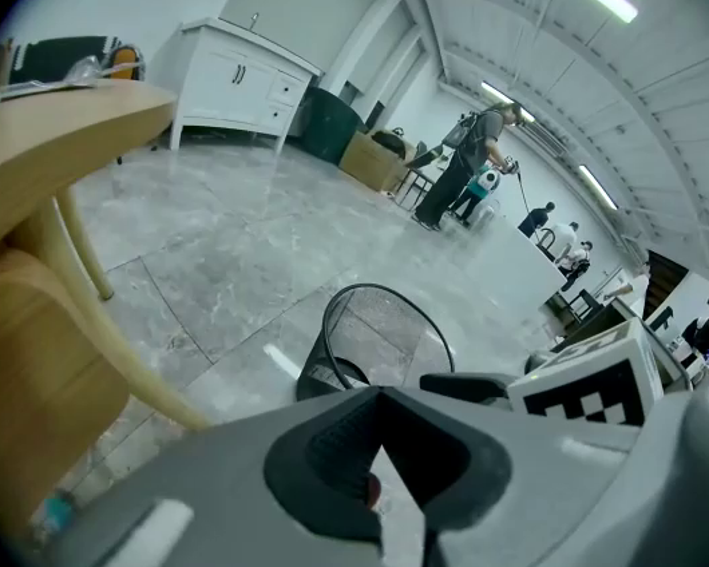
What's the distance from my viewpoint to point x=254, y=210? It's about 84.0 centimeters away.
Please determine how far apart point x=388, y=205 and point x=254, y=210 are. About 141.7 centimeters, straight-line.
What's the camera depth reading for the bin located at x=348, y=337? Somewhere near 44.3 centimeters.
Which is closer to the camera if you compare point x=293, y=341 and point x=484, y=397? Point x=484, y=397 is nearer the lens.
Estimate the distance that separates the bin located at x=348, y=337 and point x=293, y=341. 15.8 centimeters or so.
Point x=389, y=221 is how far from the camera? Around 158.3 centimeters.
